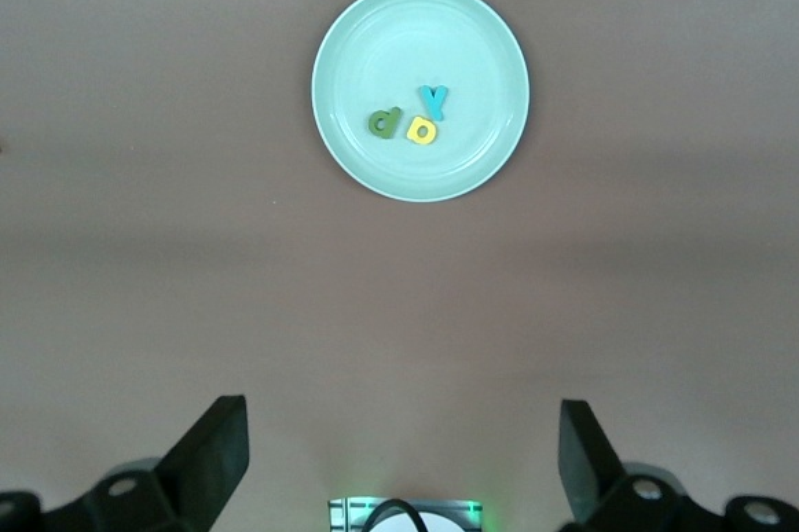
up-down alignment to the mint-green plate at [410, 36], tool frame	0.19 m up
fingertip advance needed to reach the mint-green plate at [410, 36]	0.35 m
